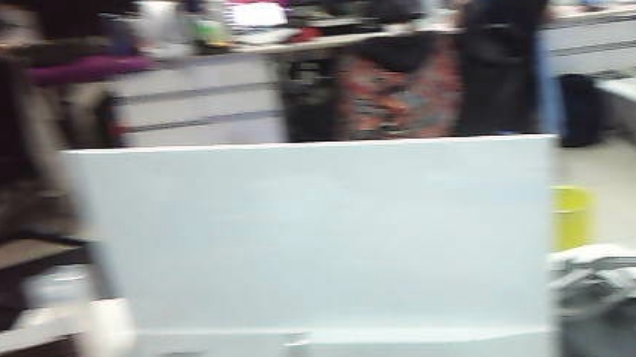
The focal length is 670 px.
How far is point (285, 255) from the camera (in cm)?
79.7
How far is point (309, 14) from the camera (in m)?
4.50
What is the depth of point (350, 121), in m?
3.22
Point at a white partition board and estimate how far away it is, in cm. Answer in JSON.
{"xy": [399, 235], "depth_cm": 77.2}
